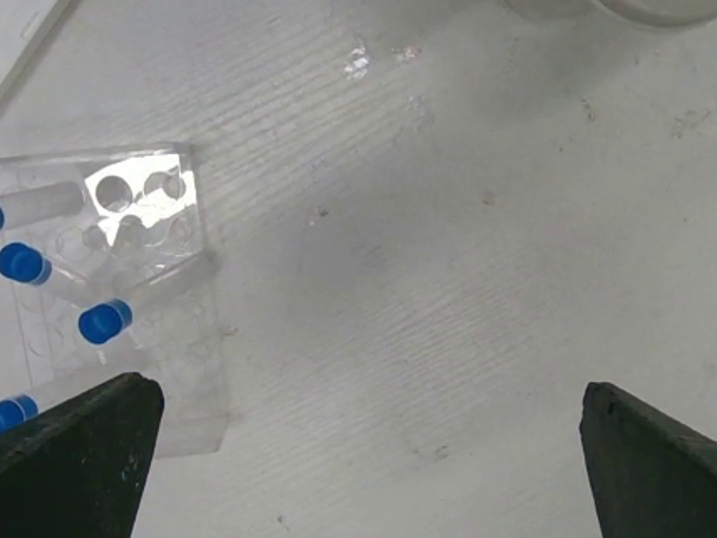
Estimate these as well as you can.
the spot at pixel (134, 329) depth estimate: 0.340 metres.
the spot at pixel (505, 367) depth value: 0.351 metres.
depth of the spot at pixel (461, 290): 0.345 metres.
the spot at pixel (451, 42) distance from lens: 0.329 metres.
the spot at pixel (161, 176) observed depth: 0.331 metres.
straight-line distance the spot at pixel (505, 367) to the spot at pixel (461, 290): 0.045 metres.
